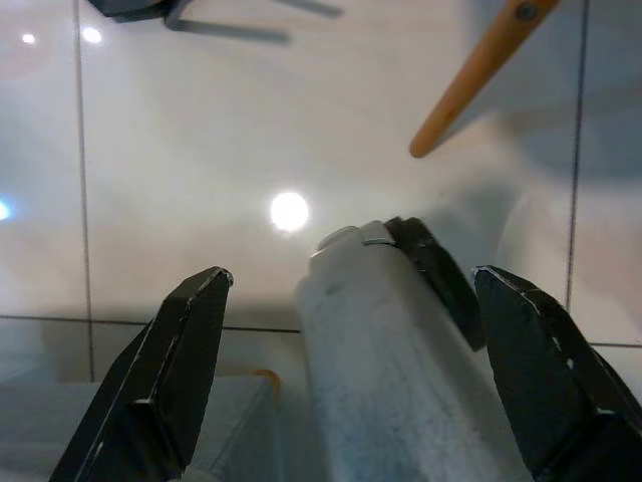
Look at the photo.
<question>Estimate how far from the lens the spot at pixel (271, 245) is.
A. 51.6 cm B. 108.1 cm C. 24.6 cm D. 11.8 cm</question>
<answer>A</answer>
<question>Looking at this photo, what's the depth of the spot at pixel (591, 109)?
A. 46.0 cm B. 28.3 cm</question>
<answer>A</answer>
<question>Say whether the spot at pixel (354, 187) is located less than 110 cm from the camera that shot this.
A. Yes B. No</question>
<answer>A</answer>
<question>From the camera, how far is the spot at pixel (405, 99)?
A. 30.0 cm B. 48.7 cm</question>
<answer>B</answer>
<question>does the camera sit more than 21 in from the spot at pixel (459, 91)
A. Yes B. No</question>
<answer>B</answer>
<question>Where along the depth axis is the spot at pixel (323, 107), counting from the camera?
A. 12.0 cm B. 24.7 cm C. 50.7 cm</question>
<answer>C</answer>
